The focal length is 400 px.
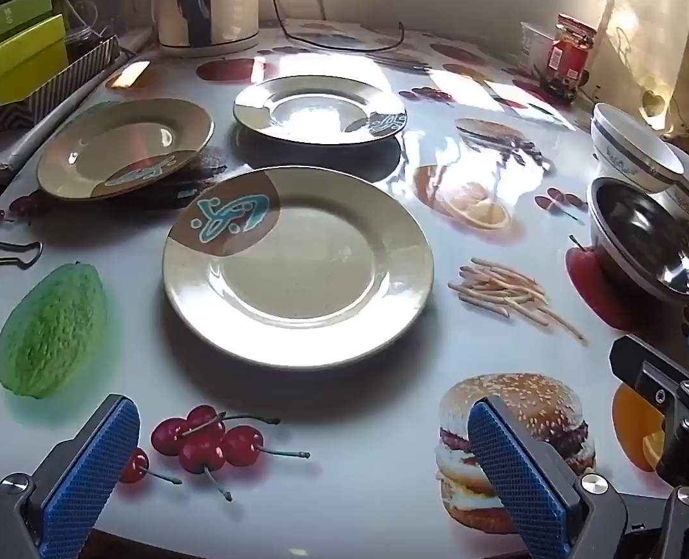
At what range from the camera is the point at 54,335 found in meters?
0.169

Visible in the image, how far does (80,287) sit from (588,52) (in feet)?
2.181

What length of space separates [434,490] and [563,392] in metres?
0.093

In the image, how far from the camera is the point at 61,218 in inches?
8.79

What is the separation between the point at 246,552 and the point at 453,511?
8.7 centimetres

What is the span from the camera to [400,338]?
0.644ft

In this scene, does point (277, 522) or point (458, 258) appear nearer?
point (277, 522)

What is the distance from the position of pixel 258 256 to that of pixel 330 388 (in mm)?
85

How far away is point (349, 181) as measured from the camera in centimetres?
25.3

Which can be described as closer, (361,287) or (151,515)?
(151,515)

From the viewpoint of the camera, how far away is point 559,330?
21.3 centimetres

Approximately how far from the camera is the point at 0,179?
0.264m

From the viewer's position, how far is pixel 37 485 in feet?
0.183

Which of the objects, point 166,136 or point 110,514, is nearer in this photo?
point 110,514

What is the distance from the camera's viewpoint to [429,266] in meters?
0.211

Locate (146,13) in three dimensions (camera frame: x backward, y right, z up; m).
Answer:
(-0.547, -0.351, 0.505)

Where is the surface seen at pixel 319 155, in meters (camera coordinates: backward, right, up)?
(-0.290, -0.018, 0.094)

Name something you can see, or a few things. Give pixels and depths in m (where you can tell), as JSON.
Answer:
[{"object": "steel bowl", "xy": [648, 247]}, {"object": "fruit-printed table", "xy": [368, 524], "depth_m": 0.137}]
